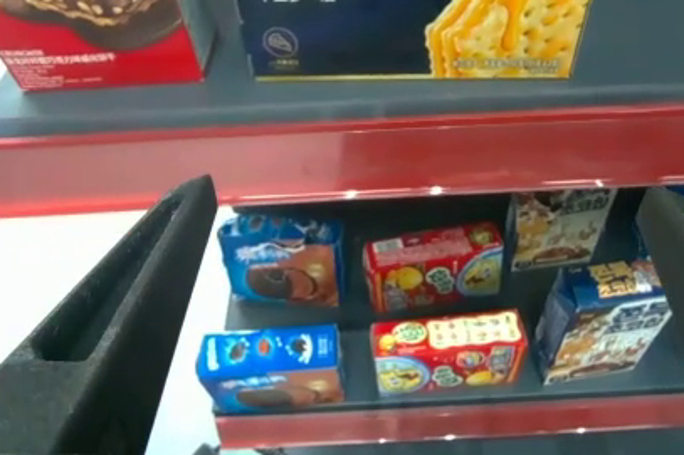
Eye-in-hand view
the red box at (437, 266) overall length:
15.0 cm
